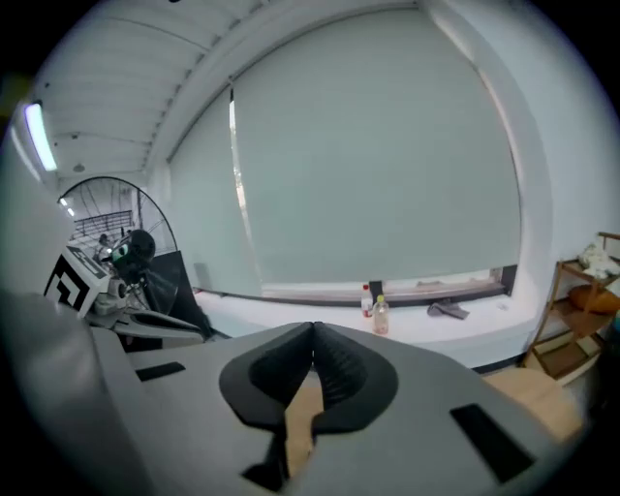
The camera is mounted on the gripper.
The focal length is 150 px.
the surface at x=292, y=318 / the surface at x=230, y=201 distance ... 118.0 cm.
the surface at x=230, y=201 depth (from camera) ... 125.7 cm.
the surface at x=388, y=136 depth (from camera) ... 64.5 cm.
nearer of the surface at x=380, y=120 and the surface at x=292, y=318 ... The surface at x=380, y=120.
